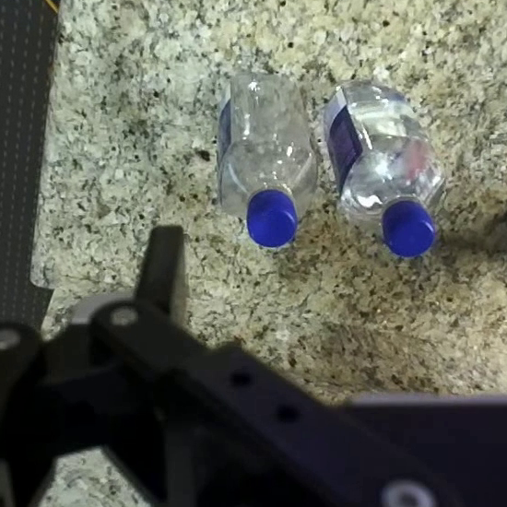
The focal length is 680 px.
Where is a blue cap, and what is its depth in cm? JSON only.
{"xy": [272, 223], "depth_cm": 40.0}
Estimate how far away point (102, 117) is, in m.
0.558
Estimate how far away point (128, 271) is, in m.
0.639
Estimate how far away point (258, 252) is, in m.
0.631
